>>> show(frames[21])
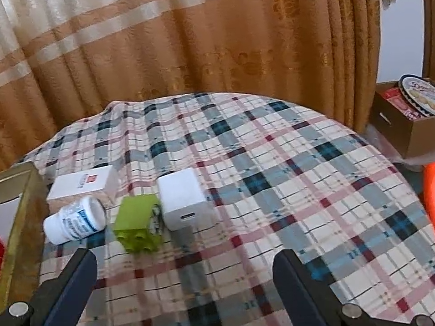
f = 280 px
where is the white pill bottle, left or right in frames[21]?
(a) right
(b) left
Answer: (b) left
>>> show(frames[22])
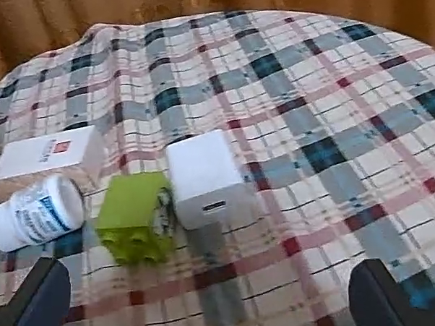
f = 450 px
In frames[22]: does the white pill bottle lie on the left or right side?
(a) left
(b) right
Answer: (a) left
